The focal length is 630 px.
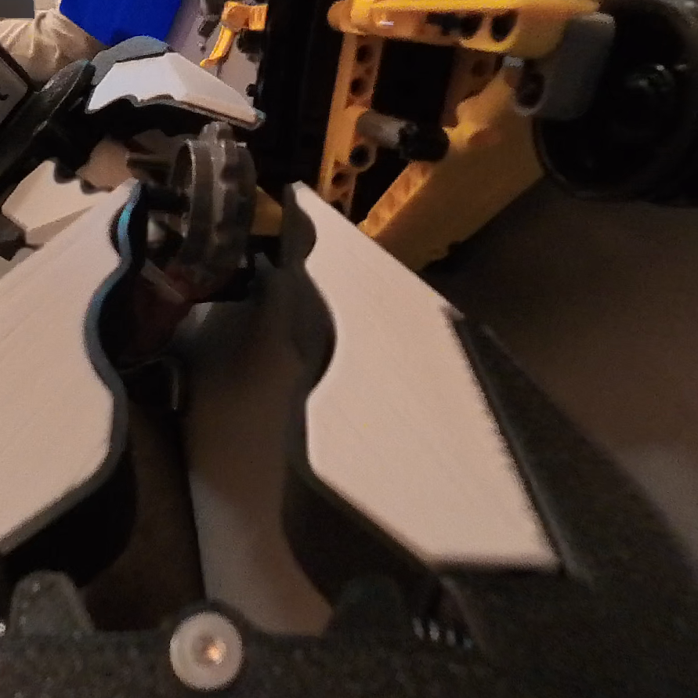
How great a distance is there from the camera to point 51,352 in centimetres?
8.2

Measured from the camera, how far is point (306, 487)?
0.076 metres

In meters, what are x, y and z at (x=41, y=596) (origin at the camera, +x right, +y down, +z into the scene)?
(-0.029, 0.023, 0.058)

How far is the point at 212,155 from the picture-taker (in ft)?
0.435

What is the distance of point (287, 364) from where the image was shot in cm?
26.6

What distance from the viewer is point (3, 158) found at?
0.219 metres

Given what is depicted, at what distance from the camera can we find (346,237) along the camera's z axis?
114mm

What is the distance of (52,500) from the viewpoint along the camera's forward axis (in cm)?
6.6

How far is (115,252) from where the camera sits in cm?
10.1

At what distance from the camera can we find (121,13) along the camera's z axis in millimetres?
520

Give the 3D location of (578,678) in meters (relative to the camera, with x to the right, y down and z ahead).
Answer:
(0.018, 0.027, 0.064)
